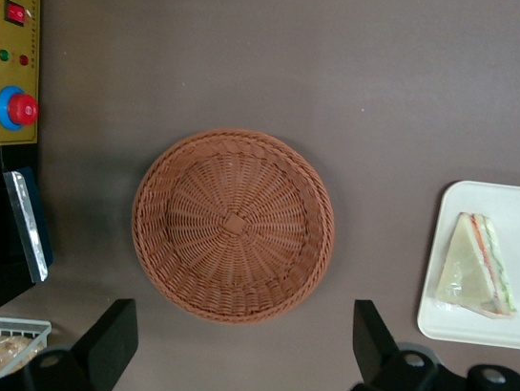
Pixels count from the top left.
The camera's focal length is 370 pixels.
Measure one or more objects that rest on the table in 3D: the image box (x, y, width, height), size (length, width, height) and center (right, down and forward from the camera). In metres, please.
1. round brown wicker basket: [133, 129, 201, 194]; [0.283, 0.281, 0.056]; [-0.039, 0.045, 0.562] m

